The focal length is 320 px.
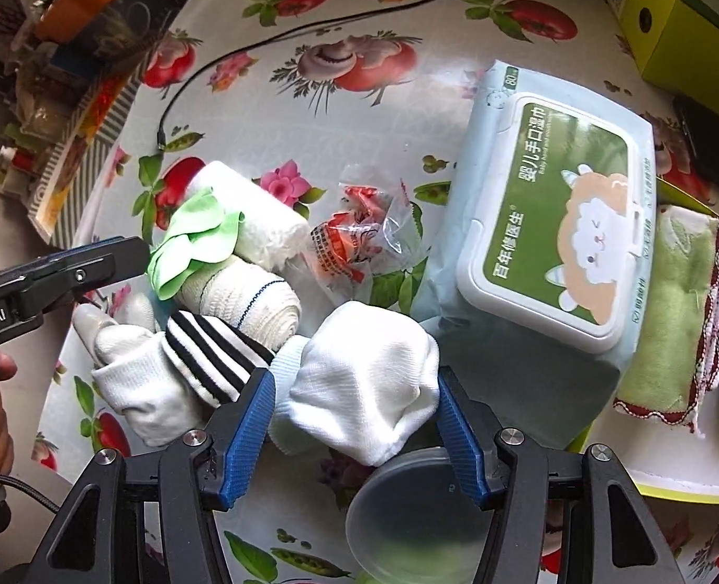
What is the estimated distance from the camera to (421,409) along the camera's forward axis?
0.104m

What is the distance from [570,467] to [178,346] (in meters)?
0.153

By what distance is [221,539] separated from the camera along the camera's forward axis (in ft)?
0.579

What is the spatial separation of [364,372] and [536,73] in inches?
6.00

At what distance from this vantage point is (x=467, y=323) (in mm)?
105

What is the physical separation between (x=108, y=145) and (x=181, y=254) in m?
0.325

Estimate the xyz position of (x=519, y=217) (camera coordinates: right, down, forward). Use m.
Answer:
(0.053, -0.025, 0.095)

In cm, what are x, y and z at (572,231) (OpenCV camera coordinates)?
(7.1, -2.0, 8.9)

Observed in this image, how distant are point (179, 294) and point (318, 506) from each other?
149 millimetres

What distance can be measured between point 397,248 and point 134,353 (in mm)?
132

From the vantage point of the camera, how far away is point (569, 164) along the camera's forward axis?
0.303 feet

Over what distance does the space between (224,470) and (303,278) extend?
12.4 cm

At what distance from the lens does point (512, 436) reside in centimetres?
7.5

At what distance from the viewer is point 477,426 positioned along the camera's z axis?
8.2 centimetres

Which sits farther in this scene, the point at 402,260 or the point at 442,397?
the point at 402,260

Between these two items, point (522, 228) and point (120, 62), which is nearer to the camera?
point (522, 228)

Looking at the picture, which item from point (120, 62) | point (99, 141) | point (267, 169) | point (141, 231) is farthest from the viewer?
point (120, 62)

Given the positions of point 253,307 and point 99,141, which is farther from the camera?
point 99,141

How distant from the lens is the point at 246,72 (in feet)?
0.765

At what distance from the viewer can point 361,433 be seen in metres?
0.100

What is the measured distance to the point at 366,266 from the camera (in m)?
0.158

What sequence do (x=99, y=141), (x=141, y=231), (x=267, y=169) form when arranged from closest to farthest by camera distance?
(x=267, y=169) < (x=141, y=231) < (x=99, y=141)

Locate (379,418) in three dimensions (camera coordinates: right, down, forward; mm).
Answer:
(7, 42, 102)
